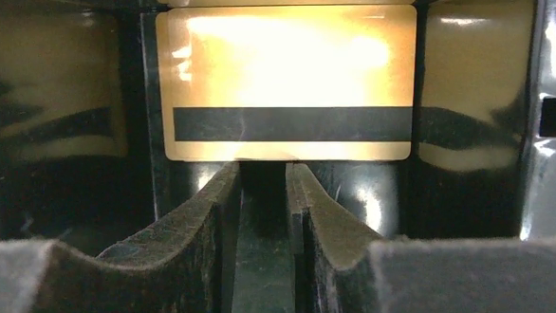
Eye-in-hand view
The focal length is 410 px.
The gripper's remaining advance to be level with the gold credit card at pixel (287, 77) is 2.6 cm.
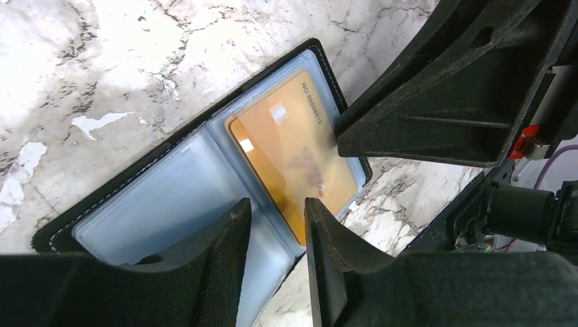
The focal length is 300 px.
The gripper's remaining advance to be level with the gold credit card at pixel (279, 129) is 3.3 cm.
